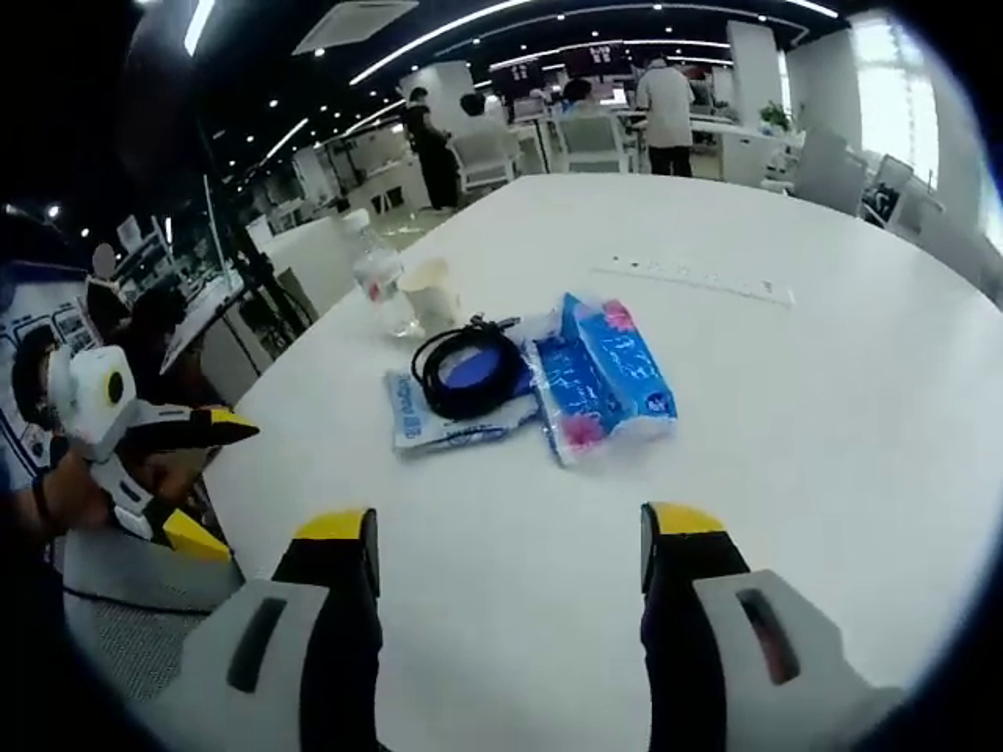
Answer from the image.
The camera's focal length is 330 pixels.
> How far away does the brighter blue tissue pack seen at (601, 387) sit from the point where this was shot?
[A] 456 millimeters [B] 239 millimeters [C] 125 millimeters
[B]
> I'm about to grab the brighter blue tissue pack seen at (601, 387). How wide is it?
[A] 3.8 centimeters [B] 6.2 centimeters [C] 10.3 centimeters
[C]
